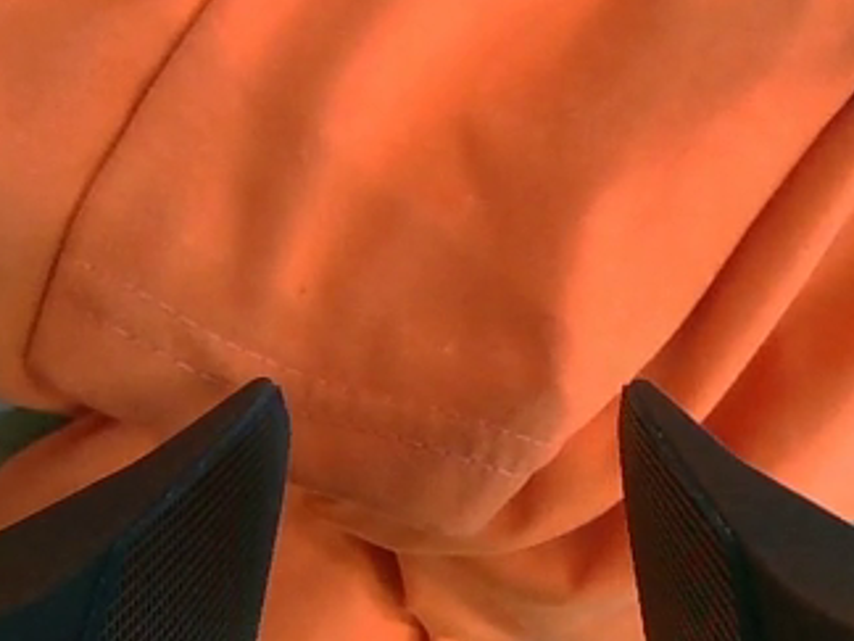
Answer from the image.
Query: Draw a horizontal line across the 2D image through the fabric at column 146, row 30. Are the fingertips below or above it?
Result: In the 2D image, the fingertips are below the fabric at column 146, row 30.
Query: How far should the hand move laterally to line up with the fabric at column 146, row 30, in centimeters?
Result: Looks like 4.5 cm to the left.
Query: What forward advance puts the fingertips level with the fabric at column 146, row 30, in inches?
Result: The fabric at column 146, row 30 is 1.7 in ahead.
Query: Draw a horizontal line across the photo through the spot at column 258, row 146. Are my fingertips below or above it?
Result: In the photo, the fingertips are below the spot at column 258, row 146.
